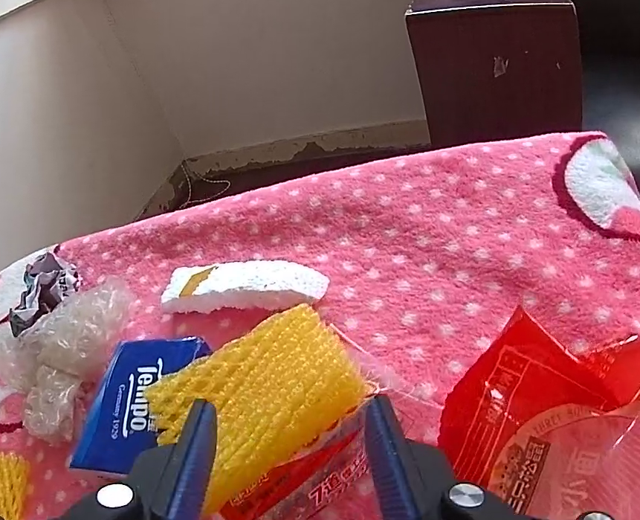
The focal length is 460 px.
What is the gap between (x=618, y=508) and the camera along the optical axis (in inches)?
4.28

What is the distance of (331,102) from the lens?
1294 mm

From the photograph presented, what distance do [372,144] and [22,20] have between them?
1.067 metres

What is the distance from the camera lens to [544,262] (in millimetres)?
202

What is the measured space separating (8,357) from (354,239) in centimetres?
26.2

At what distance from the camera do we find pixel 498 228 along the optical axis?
0.229 metres

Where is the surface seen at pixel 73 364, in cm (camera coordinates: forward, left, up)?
(21.2, 13.0, -5.4)

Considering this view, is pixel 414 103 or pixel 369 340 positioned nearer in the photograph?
pixel 369 340

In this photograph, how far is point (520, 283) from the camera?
0.201 metres

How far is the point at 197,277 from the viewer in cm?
25.4

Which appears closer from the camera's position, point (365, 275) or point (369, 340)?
point (369, 340)

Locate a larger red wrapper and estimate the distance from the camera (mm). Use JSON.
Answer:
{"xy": [548, 419], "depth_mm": 135}

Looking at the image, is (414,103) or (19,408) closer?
(19,408)

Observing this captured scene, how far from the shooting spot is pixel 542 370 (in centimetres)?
13.6

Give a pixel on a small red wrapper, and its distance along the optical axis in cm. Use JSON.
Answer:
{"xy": [296, 493], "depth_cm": 13.8}

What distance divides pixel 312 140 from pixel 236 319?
1.213m

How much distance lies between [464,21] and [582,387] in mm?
391

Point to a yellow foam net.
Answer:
(266,382)

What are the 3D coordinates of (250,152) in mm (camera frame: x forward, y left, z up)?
(1463, 222, 354)

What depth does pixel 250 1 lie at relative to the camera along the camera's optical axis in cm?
109.8
